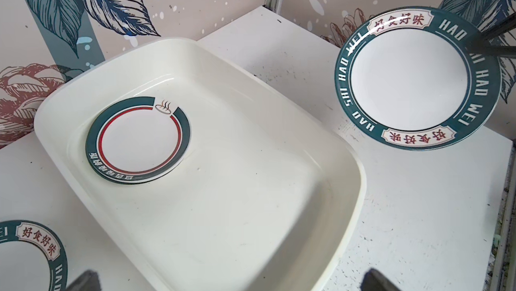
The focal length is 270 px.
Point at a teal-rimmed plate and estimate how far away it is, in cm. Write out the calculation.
Pixel: (418, 89)
Edges: (375, 16), (458, 141)
Size in pixels = √((458 − 375)² + (141 − 16)²) = 150 px
Physical size ≈ 17.8 cm
Distance = focal length × physical size / size in pixels = 270 × 17.8 / 150 = 32.0 cm
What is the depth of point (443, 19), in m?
0.343
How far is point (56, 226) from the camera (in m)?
0.397
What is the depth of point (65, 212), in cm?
41.0
